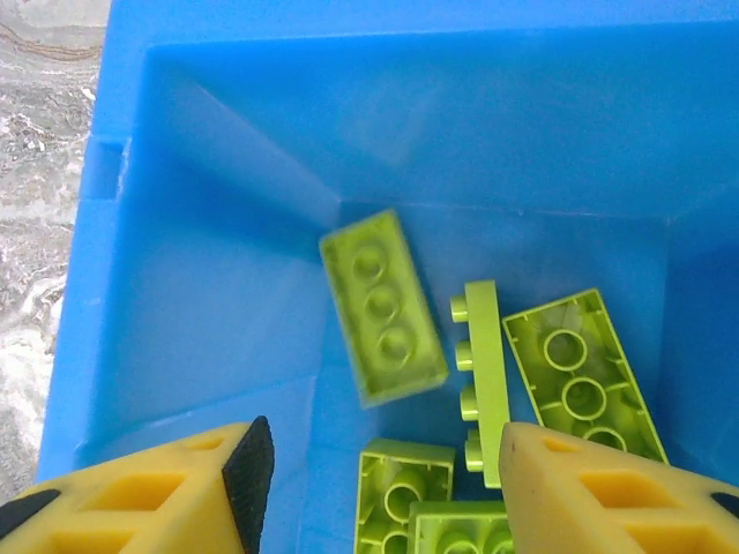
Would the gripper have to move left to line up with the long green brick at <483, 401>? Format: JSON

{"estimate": false}

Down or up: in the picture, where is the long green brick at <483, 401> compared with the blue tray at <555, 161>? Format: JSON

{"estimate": "down"}

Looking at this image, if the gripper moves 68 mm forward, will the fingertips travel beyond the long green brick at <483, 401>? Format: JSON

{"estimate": true}

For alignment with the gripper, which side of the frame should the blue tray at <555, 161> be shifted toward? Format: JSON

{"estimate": "left"}

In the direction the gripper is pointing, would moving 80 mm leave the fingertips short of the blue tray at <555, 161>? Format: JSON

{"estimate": false}

